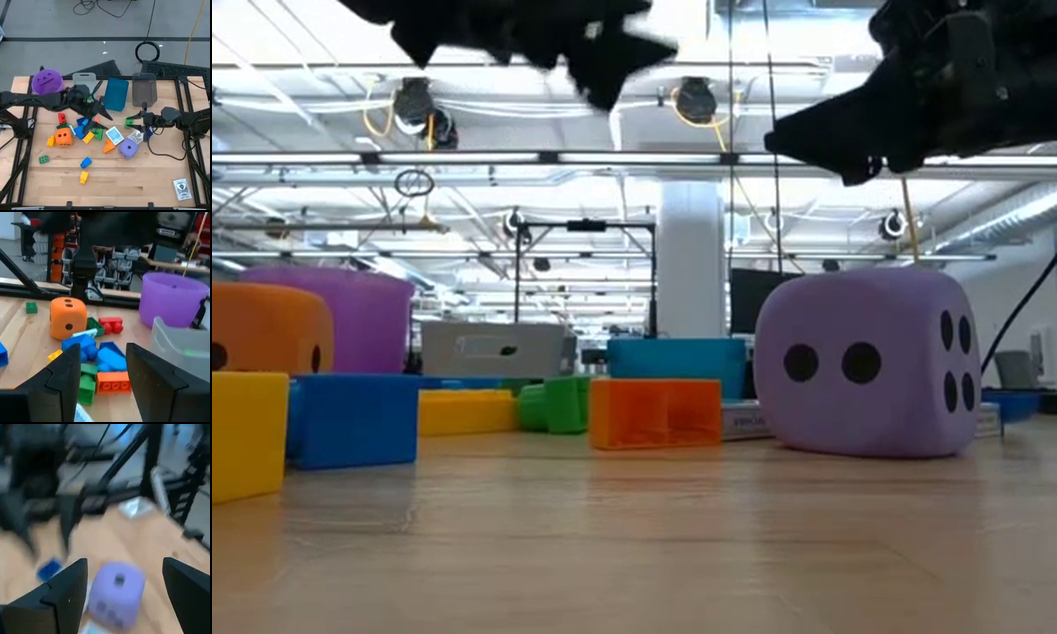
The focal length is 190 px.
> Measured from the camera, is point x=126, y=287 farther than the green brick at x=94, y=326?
Yep
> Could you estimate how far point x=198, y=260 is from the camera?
258.1 cm
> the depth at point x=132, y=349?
9.5 cm
